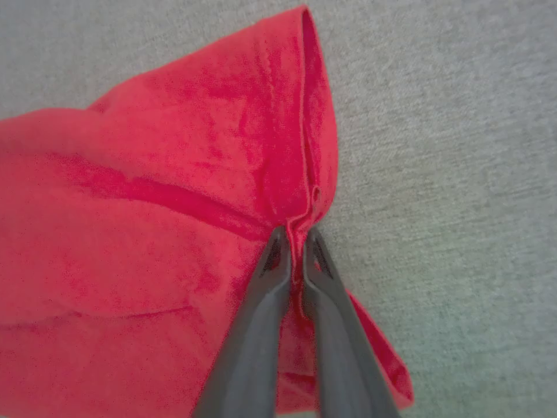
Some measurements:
Prompt: In this image, is the point at (x=353, y=282) over 6 cm away from the camera?
(a) No (b) Yes
Response: (b) Yes

Prompt: Find the distance between the point at (x=331, y=326) and the camera.
(a) 1.4 cm (b) 2.3 cm (c) 6.5 cm (d) 3.9 cm
Response: (c) 6.5 cm

Prompt: How far does the camera sit from the point at (x=339, y=56)?
(a) 9.6 cm (b) 97.5 cm (c) 20.8 cm (d) 45.1 cm
Response: (a) 9.6 cm

Prompt: What distance is the point at (x=242, y=193) from the camera at?
(a) 10.0 cm (b) 4.6 cm
Response: (a) 10.0 cm

Prompt: The point at (x=229, y=98) is how far from the point at (x=242, y=193)?
(a) 1.9 cm (b) 0.6 cm (c) 3.4 cm (d) 1.1 cm
Response: (c) 3.4 cm

Prompt: the depth at the point at (x=229, y=98)?
(a) 5.6 cm (b) 33.1 cm (c) 18.3 cm (d) 10.1 cm
Response: (d) 10.1 cm

Prompt: Estimate how far from the lens the point at (x=442, y=312) is.
(a) 14.8 cm (b) 8.7 cm
Response: (b) 8.7 cm

Prompt: How far back from the lens is the point at (x=361, y=96)?
(a) 4.5 cm (b) 39.7 cm (c) 19.3 cm (d) 9.4 cm
Response: (d) 9.4 cm

